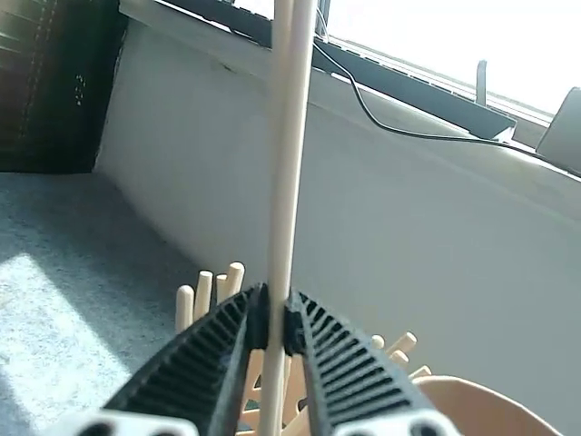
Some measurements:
1. If you measured from the camera, how much farther would the spot at pixel <386, 49> be than the spot at pixel <67, 86>? Answer in inches. Use a full sentence.
The depth offset of the spot at pixel <386, 49> relative to the spot at pixel <67, 86> is 6.1 inches.
2. What distance is the spot at pixel <42, 335> from the camera at? Answer in inches. Use a full sentence.
The spot at pixel <42, 335> sits 13.6 inches from the camera.
3. How far does the spot at pixel <63, 355> lie from the point of view of this shot? Answer in inches. Use a full sentence.
The distance from the camera to the spot at pixel <63, 355> is 13.2 inches.
4. what is the distance from camera to the spot at pixel <164, 272> minus the distance to the spot at pixel <36, 391>
Answer in inches. Use a full sentence.
How much farther the spot at pixel <164, 272> is than the spot at pixel <36, 391> from the camera: 7.9 inches.
